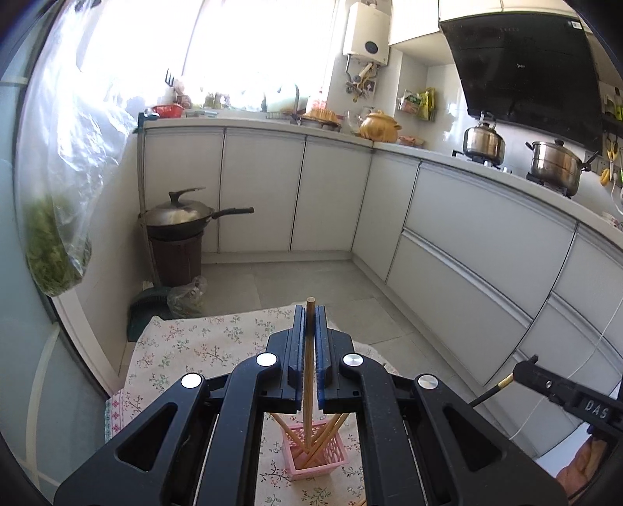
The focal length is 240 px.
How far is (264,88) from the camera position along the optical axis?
1.39 m

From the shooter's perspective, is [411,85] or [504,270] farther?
[411,85]

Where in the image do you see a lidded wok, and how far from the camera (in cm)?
[183,214], 82.3 cm

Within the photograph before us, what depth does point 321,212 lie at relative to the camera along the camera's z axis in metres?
1.34

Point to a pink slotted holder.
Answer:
(314, 454)

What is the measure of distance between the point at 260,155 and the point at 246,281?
64.2 centimetres

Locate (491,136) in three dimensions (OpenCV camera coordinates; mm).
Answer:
(826, -543, 775)

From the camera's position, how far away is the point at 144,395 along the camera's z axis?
0.32 m

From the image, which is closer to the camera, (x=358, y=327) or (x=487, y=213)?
(x=487, y=213)

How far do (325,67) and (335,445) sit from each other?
2086 mm

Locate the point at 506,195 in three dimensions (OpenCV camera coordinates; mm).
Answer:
(633, -192, 574)

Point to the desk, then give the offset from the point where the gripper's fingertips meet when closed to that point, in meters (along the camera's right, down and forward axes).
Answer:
[187, 343], offset (-0.282, 0.166, 0.335)

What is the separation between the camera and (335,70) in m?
1.41

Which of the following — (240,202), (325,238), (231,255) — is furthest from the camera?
(325,238)

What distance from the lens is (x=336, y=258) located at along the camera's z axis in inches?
60.98

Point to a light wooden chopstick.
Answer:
[310,374]

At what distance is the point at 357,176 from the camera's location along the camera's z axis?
130.4 cm

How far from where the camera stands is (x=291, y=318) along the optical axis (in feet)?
2.01

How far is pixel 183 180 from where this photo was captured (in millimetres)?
993

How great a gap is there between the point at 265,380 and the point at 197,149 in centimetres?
115.2

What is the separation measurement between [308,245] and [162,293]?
34.01 inches
